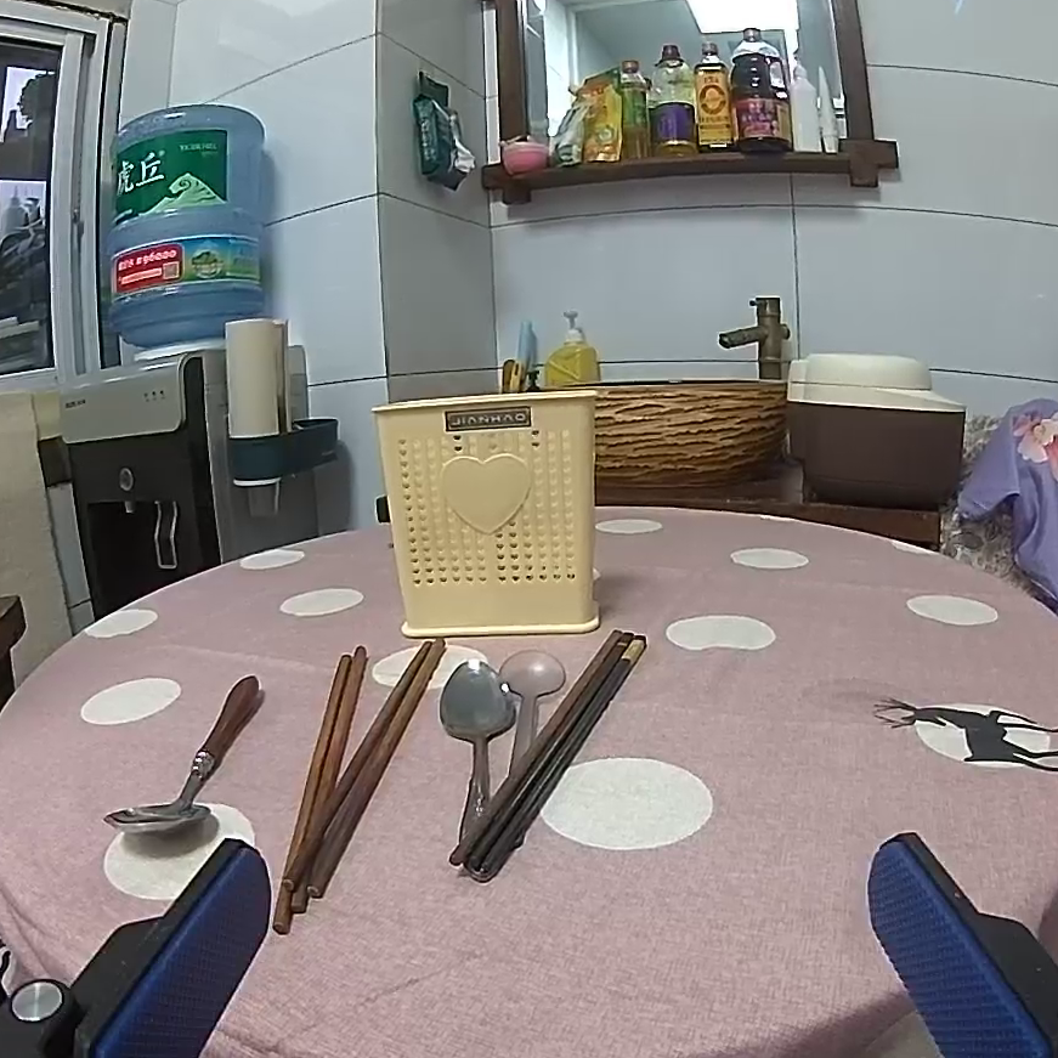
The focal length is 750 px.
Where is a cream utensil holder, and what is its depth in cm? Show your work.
Position in the image: (488, 479)
Edges: (391, 521), (592, 510)
Apparent size = sqrt((592 - 391)**2 + (521 - 510)**2) = 201 px
Actual size ~ 12.9 cm
Distance = focal length * actual size / apparent size = 750 * 12.9 / 201 = 48.1 cm
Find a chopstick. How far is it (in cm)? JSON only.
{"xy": [623, 665], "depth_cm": 42.1}
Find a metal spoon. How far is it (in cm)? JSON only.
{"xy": [143, 819], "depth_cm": 26.5}
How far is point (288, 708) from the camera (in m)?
0.40
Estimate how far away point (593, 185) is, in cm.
124.0
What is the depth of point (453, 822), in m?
0.29
